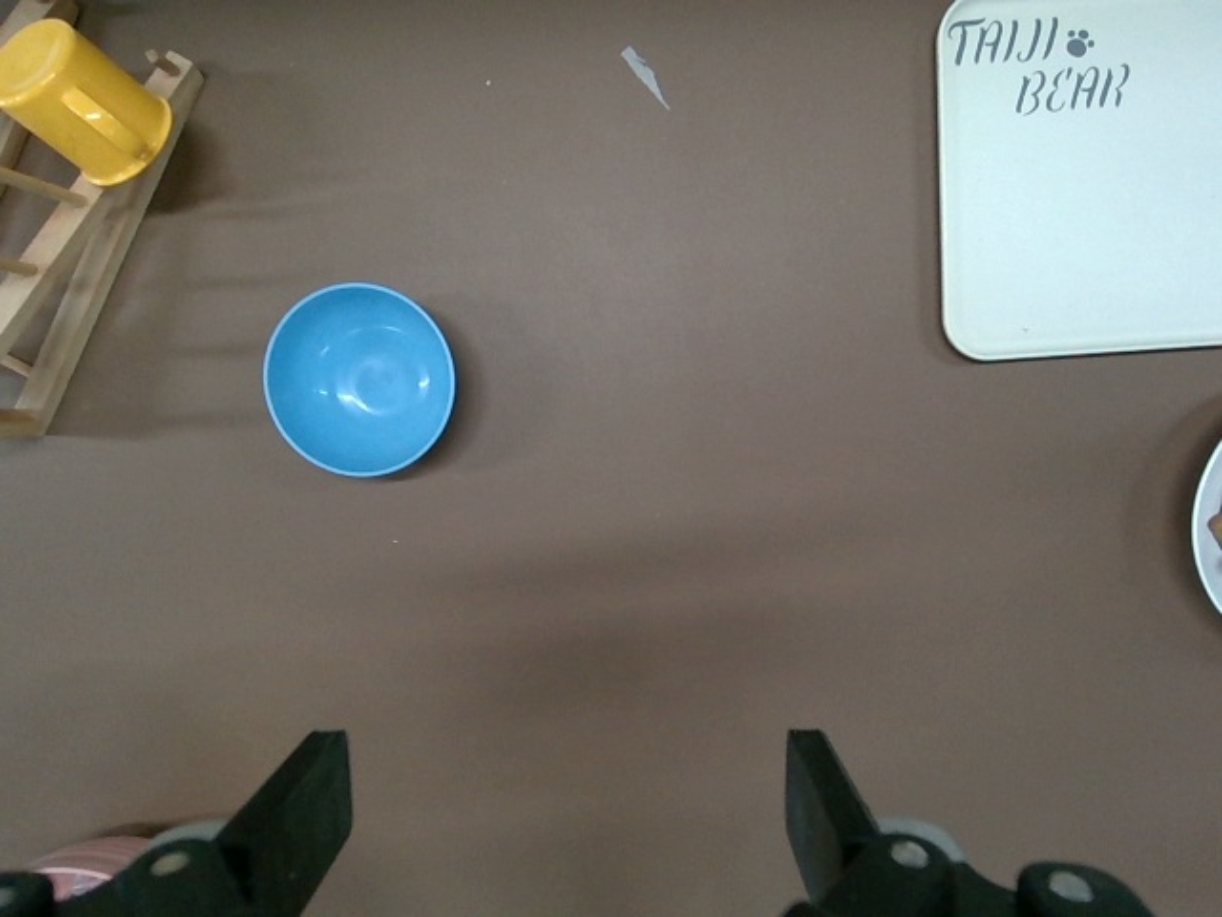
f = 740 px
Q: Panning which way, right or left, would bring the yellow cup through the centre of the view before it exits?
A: left
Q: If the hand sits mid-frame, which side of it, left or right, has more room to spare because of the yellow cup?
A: right
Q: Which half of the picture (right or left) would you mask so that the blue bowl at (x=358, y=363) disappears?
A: left
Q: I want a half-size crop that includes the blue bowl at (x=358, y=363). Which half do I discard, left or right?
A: right
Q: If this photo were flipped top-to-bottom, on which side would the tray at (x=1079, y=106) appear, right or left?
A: right
